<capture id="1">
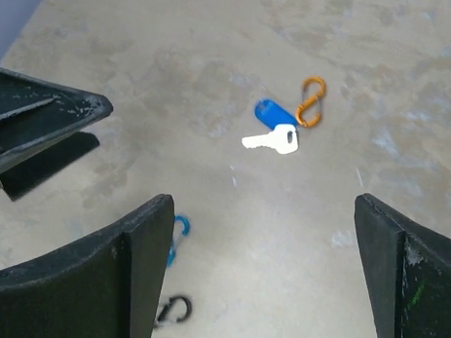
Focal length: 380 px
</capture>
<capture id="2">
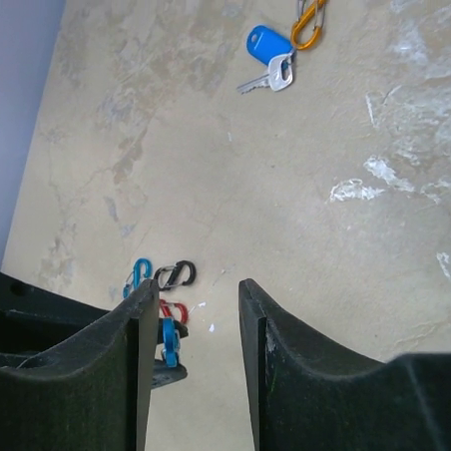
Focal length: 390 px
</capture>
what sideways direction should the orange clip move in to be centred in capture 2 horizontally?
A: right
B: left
B
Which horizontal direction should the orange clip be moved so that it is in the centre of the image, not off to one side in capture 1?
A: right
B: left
B
